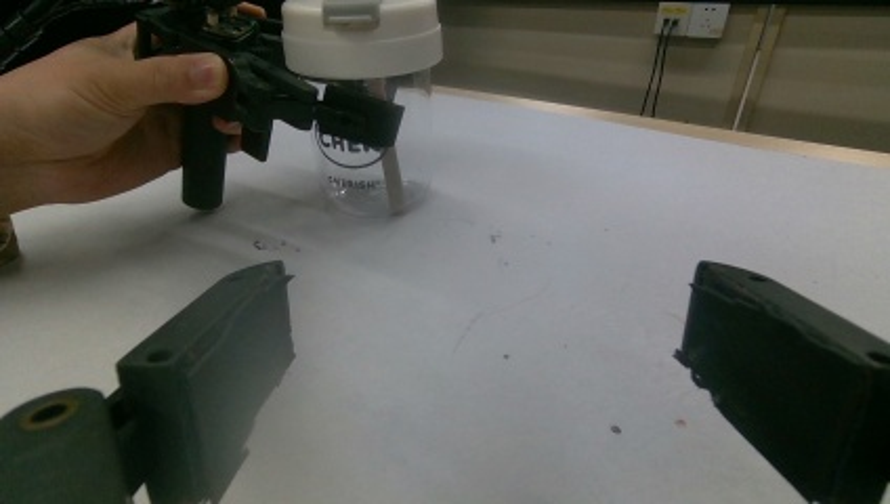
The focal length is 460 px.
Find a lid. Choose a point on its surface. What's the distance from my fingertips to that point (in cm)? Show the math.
Where the fingertips would meet: at (480, 278), depth ≈ 11.2 cm
Lid: at (353, 38), depth ≈ 20.9 cm
Forward = object depth − fingertip depth = 20.9 − 11.2 = 9.7 cm
Right of the fingertips ≈ -5.0 cm
Down from the fingertips ≈ -10.4 cm
Straight-line distance = √(forward² + right² + down²) = √(9.7² + (-5.0)² + (-10.4)²) = 15.1 cm
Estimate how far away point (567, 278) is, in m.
0.22
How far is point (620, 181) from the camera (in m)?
0.30
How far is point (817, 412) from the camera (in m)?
0.07
